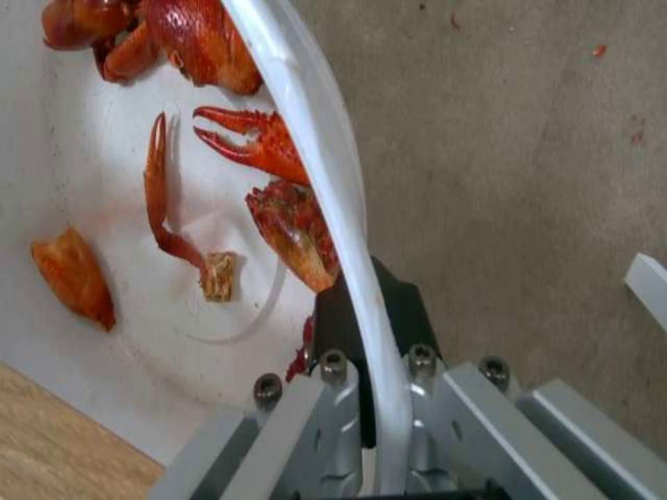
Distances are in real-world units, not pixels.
Q1. How far is point <345, 316> located from point <506, 342>? A rough figure will do. Answer in a sentence.
A1. The straight-line distance between point <345, 316> and point <506, 342> is 81 cm.

Q2. Out of point <638, 221> and point <416, 364>, which one is the farther away? Answer in a sentence.
A2. Given point <638, 221> and point <416, 364>, the farther one from the lens is point <638, 221>.

Q3. What's the depth to point <506, 342>? A rough figure will do. Answer in a sentence.
A3. Looking through the camera, point <506, 342> is about 80 cm away.

Q4. Which one's further back, point <612, 346> or point <595, 51>? Answer in a sentence.
A4. Of the two, point <612, 346> and point <595, 51>, the farther is point <612, 346>.

Q5. Has point <635, 32> got more than 100 cm of space between it and the camera? Write 1 for yes and 0 for no.
A5. 0

Q6. How far does the camera sit from point <345, 316>? A rough figure will do. Answer in a sentence.
A6. Point <345, 316> is at a depth of 11 cm.

Q7. Could you work out the distance between point <612, 346> and point <638, 221>? A rough figure will do. Answer in a sentence.
A7. Point <638, 221> lies at a distance from point <612, 346> of about 21 cm.

